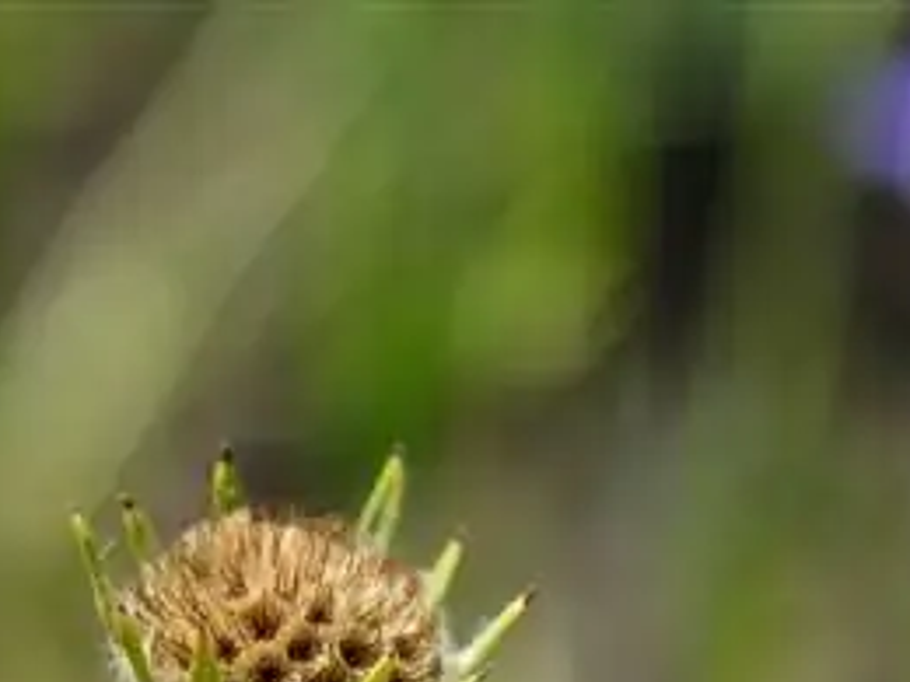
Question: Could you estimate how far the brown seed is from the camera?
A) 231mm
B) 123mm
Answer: A

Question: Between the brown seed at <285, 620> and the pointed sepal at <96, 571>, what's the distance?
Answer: 19mm

